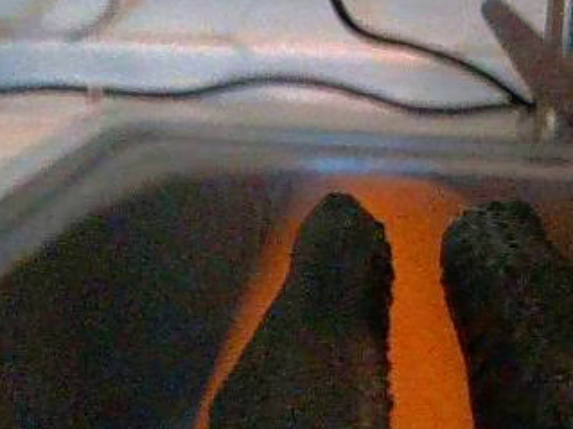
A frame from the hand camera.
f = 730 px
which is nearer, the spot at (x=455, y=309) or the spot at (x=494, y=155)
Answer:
Looks like the spot at (x=455, y=309).
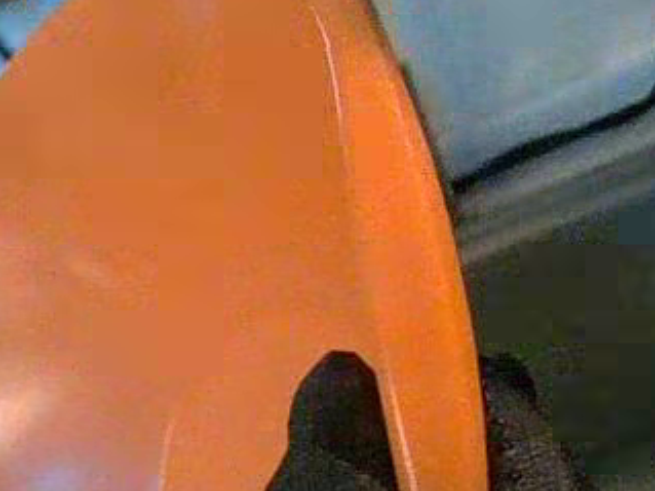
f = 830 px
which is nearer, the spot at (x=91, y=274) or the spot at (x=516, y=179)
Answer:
Looks like the spot at (x=91, y=274).
